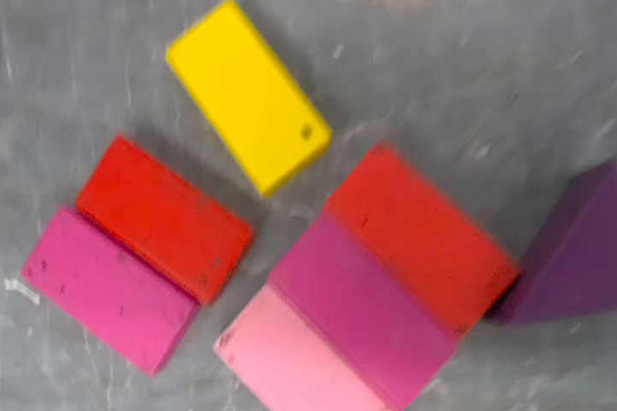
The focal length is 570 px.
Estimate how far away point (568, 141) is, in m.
0.201
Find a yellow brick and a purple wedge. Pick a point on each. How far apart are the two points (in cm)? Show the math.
Yellow brick: at (248, 94), depth ~ 20.1 cm
Purple wedge: at (579, 253), depth ~ 17.0 cm
Gap in the image plane ~ 11.0 cm
Depth gap = 20.1 - 17.0 = 3.1 cm
Total distance = sqrt(gap in the image plane**2 + depth gap**2) = sqrt(11.0**2 + 3.1**2) = 11.4 cm
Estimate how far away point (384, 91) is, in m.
0.210
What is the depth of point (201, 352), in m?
0.210
